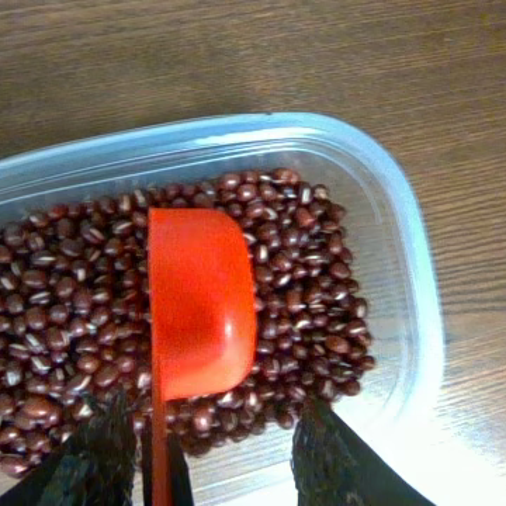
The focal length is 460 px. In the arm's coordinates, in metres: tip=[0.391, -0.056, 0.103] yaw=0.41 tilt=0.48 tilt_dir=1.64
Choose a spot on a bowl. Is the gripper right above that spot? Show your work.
Bowl: pixel (183, 152)
Where the gripper would land: (194, 366)
Error right in the image ≈ -0.005 m
Error up in the image ≈ 0.066 m
Image right, in the arm's axes = (cos(yaw), sin(yaw)) = (cos(0.41), sin(0.41)) = (0.917, 0.399)
Image up, in the arm's axes = (-sin(yaw), cos(yaw)) = (-0.399, 0.917)
Move = error right × image right + error up × image up = -0.005 × (0.917, 0.399) + 0.066 × (-0.399, 0.917) = (-0.031, 0.059) m
Goal = tip + move = (0.391, -0.056) + (-0.031, 0.059) = (0.360, 0.003) m
Distance to move = √((-0.031)² + 0.059²) = 0.067 m
Lined up (within 0.02 m)? 0.067 ≥ 0.02, so no
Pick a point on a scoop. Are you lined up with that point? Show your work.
Scoop: pixel (201, 274)
Where the gripper would land: (194, 366)
Error right in the image ≈ 0.002 m
Error up in the image ≈ 0.029 m
Image right, in the arm's axes = (cos(yaw), sin(yaw)) = (cos(0.41), sin(0.41)) = (0.917, 0.399)
Image up, in the arm's axes = (-sin(yaw), cos(yaw)) = (-0.399, 0.917)
Move = error right × image right + error up × image up = 0.002 × (0.917, 0.399) + 0.029 × (-0.399, 0.917) = (-0.010, 0.027) m
Goal = tip + move = (0.391, -0.056) + (-0.010, 0.027) = (0.381, -0.029) m
Distance to move = √((-0.010)² + 0.027²) = 0.029 m
Lined up (within 0.02 m)? 0.029 ≥ 0.02, so no
